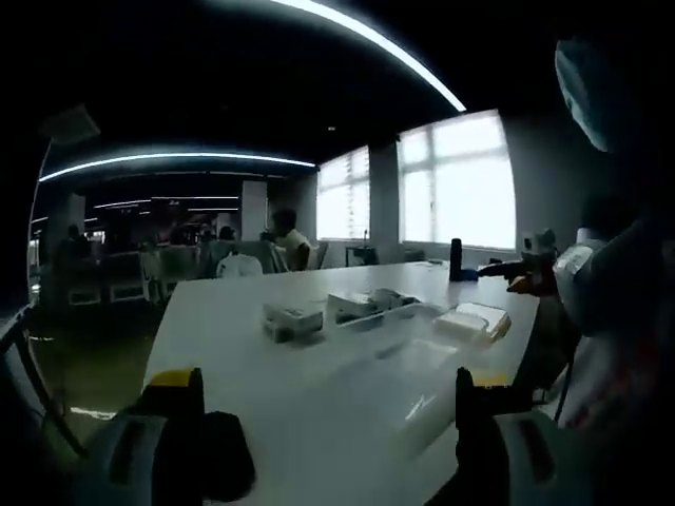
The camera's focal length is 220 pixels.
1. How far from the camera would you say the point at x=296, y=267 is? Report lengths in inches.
About 79.5 inches from the camera.
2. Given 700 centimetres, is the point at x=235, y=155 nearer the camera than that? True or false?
true
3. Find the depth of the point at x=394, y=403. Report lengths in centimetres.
Close to 24.1 centimetres.
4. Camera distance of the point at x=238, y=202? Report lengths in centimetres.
It's roughly 547.4 centimetres from the lens.
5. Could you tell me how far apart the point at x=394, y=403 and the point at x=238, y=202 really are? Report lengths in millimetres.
~6174 millimetres
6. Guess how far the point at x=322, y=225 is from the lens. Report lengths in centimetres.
Approximately 500.7 centimetres.
